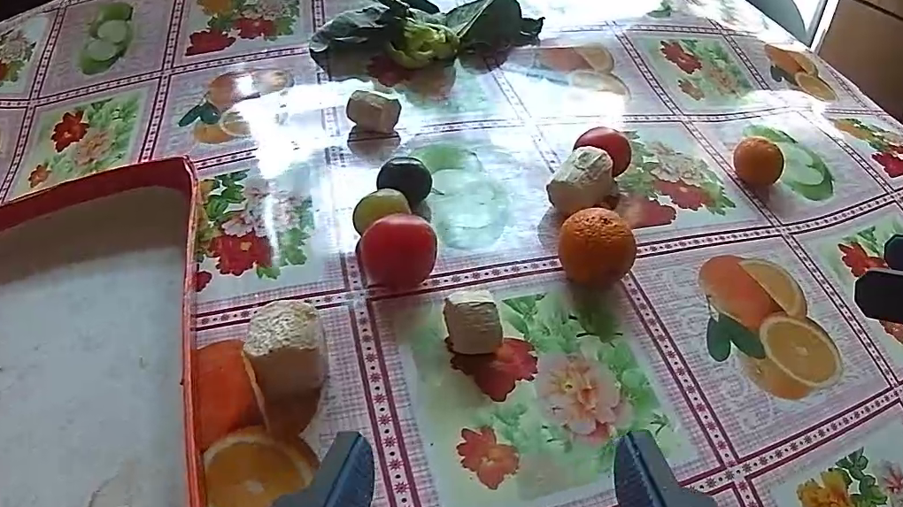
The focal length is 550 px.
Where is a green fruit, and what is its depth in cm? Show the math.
Pixel: (379, 203)
Endpoints: (352, 219), (404, 196)
Span in the image = √((404 − 352)² + (219 − 196)²) = 57 px
Real span ≈ 2.6 cm
Depth = focal length × real span / span in the image = 550 × 2.6 / 57 = 25.1 cm
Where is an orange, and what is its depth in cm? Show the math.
Pixel: (596, 239)
Endpoints: (558, 246), (636, 246)
Span in the image = 636 − 558 = 78 px
Real span ≈ 3.5 cm
Depth = focal length × real span / span in the image = 550 × 3.5 / 78 = 24.7 cm
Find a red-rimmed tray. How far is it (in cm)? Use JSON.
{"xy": [25, 387], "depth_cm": 17.6}
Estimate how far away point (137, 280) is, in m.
0.221
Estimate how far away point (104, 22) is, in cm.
33.5
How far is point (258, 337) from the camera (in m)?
0.180
